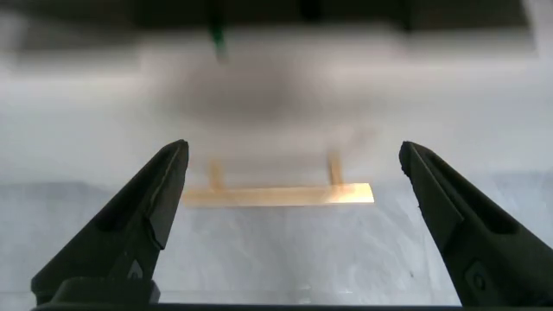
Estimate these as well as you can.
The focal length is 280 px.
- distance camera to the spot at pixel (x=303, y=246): 0.65 meters
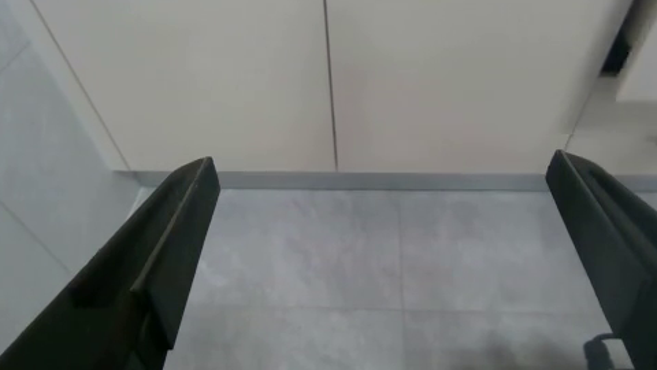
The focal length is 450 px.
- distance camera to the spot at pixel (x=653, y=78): 0.66 meters
